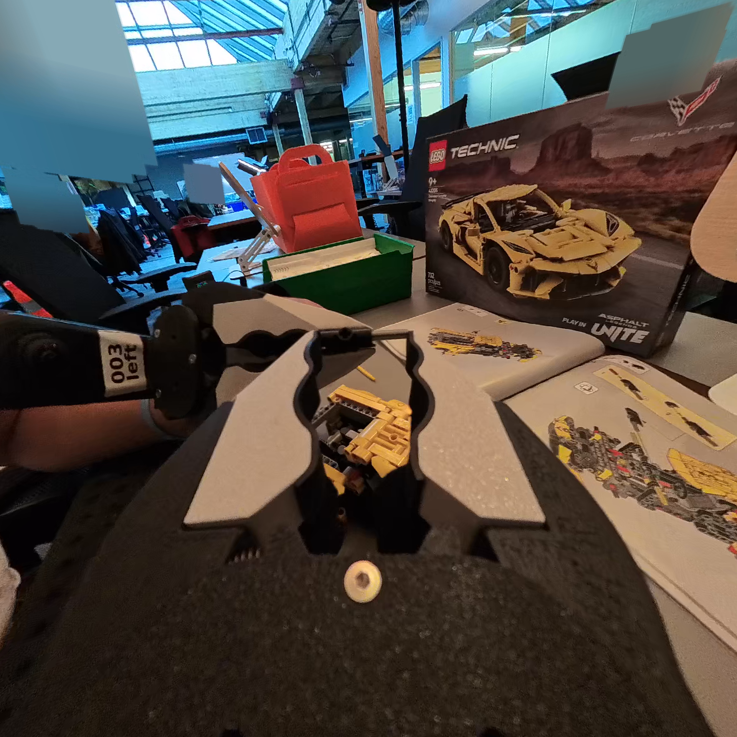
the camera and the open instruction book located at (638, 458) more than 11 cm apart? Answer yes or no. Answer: yes
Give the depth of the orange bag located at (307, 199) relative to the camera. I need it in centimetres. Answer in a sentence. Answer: Along the camera's viewing axis, the orange bag located at (307, 199) is 99.6 cm out.
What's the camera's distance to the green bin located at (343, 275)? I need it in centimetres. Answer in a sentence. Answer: From the viewpoint of this photo, the green bin located at (343, 275) is 56.2 cm away.
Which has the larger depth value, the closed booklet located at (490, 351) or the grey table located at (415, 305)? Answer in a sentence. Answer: Comparing how far the closed booklet located at (490, 351) and the grey table located at (415, 305) are from the camera, the farther is the grey table.
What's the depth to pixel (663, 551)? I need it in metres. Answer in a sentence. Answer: Pixel (663, 551) appears at a camera distance of 0.200 m.
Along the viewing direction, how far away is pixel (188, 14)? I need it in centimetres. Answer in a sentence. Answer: The distance from the camera to pixel (188, 14) is 454.4 cm.
